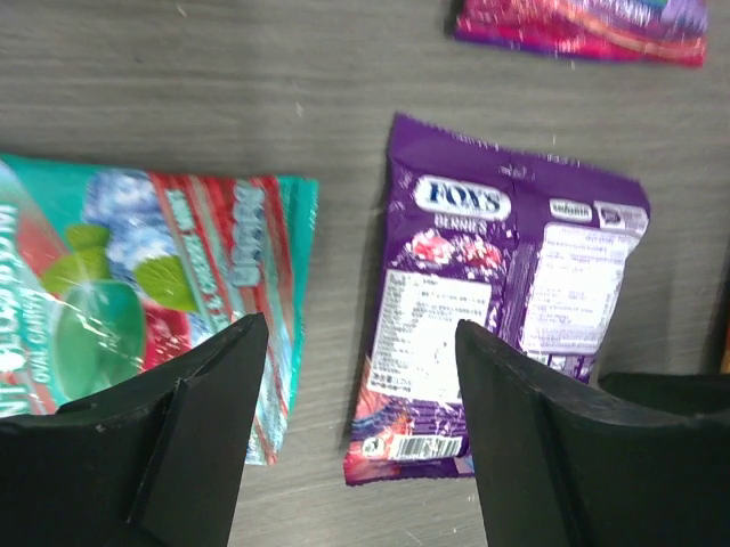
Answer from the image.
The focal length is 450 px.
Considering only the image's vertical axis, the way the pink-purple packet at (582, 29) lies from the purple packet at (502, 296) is up.
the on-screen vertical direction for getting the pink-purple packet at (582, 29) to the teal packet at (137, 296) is down
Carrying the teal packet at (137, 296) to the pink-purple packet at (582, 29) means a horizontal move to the right in the frame.
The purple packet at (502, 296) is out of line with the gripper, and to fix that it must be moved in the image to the left.
